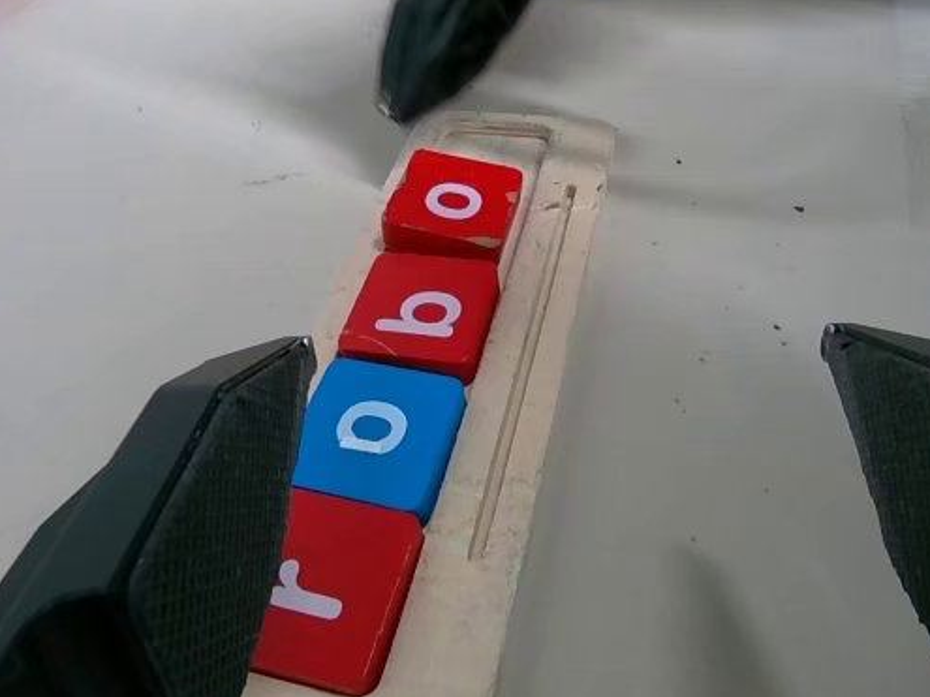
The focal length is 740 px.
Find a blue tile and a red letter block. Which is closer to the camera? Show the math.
Blue tile: at (382, 423), depth ≈ 14.9 cm
Red letter block: at (453, 203), depth ≈ 18.5 cm
Depths: 14.9 < 18.5
Answer: blue tile
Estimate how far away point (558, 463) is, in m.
0.151
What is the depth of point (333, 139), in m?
0.231
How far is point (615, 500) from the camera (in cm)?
14.4
